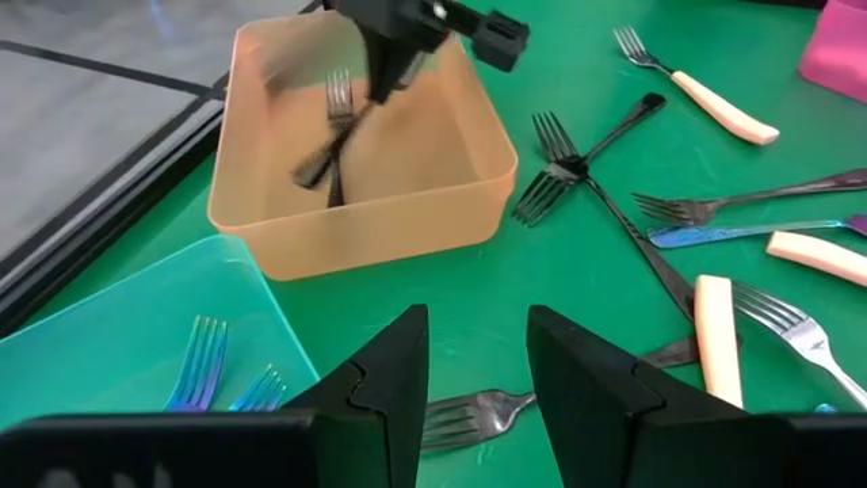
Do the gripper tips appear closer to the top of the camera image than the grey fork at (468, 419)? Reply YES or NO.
YES
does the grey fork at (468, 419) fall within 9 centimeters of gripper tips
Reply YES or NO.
NO
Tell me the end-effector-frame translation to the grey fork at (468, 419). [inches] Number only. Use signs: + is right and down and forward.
(0.2, 4.4, 3.7)
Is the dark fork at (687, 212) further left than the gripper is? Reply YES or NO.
NO
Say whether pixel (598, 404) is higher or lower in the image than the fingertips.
lower
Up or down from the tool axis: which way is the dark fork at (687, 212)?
down
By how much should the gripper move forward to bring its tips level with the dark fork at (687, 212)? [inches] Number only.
8.4
